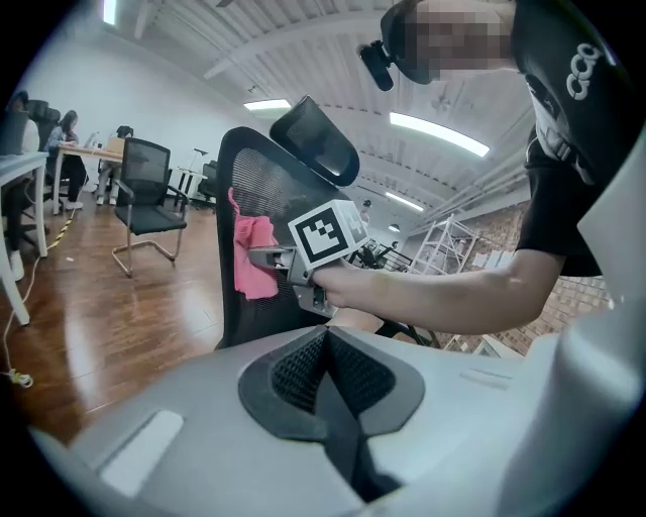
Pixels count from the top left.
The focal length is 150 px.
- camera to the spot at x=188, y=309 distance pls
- The image puts the spot at x=188, y=309 at a depth of 769 mm.
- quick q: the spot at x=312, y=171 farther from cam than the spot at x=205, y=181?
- No
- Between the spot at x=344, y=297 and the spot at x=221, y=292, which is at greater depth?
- Between the spot at x=344, y=297 and the spot at x=221, y=292, the one lying at greater depth is the spot at x=221, y=292.
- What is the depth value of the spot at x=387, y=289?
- The spot at x=387, y=289 is at a depth of 184 mm.
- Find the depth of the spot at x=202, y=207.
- Along the camera's viewing axis, the spot at x=202, y=207 is 2817 mm out.
